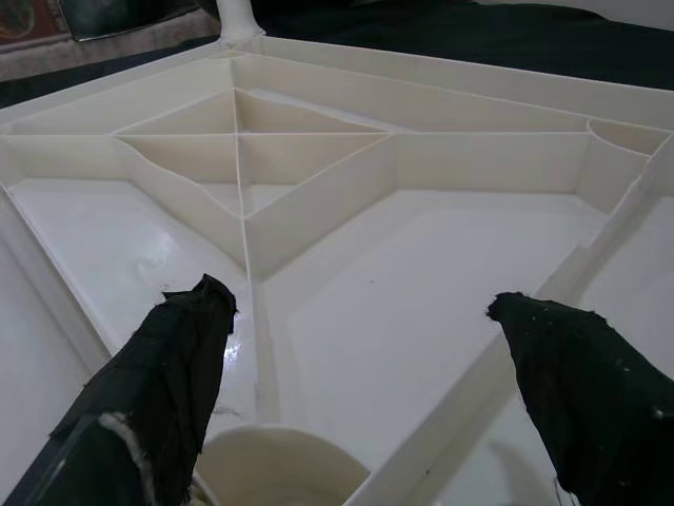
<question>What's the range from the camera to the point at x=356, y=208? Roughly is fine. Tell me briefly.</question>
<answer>Around 9 inches.</answer>
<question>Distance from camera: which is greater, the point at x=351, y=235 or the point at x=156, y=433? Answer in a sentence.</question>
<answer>The point at x=351, y=235 is the farther one.</answer>
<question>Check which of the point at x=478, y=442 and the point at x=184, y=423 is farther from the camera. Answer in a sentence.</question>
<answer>I think the point at x=478, y=442.</answer>
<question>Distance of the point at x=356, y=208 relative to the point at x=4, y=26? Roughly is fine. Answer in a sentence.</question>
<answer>I'd say 34 inches.</answer>
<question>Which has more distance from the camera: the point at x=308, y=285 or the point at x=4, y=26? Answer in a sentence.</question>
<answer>The point at x=4, y=26 is further away.</answer>
